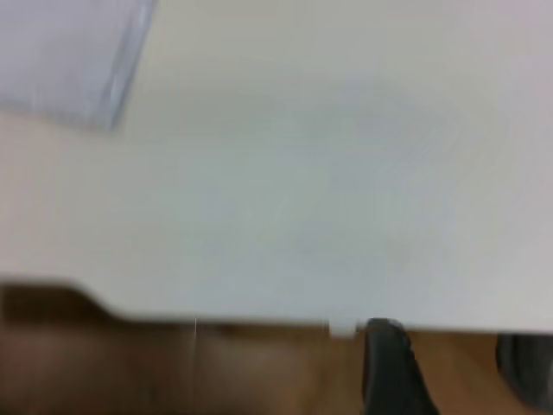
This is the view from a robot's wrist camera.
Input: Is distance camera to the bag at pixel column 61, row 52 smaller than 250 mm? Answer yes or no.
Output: no
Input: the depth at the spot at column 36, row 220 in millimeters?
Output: 445 mm
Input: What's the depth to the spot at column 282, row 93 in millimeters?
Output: 459 mm
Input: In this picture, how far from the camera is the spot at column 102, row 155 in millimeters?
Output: 455 mm
